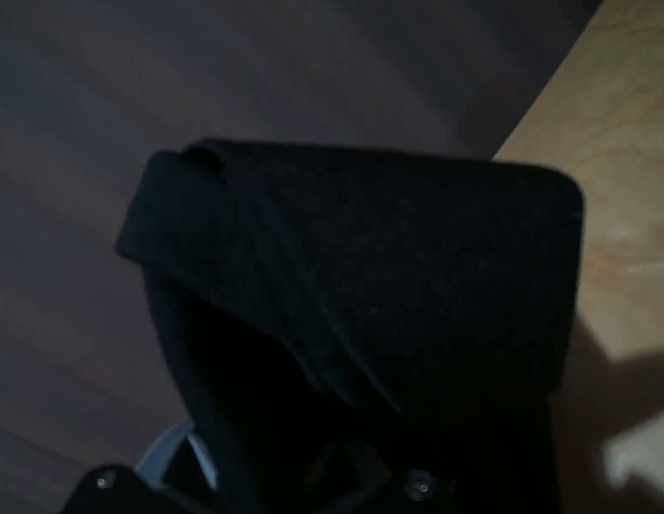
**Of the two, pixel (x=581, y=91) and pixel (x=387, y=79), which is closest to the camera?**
pixel (x=581, y=91)

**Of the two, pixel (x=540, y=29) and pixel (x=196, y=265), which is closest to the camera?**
pixel (x=196, y=265)

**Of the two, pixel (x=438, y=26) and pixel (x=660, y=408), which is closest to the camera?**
pixel (x=660, y=408)

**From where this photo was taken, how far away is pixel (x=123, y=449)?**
81.1 centimeters

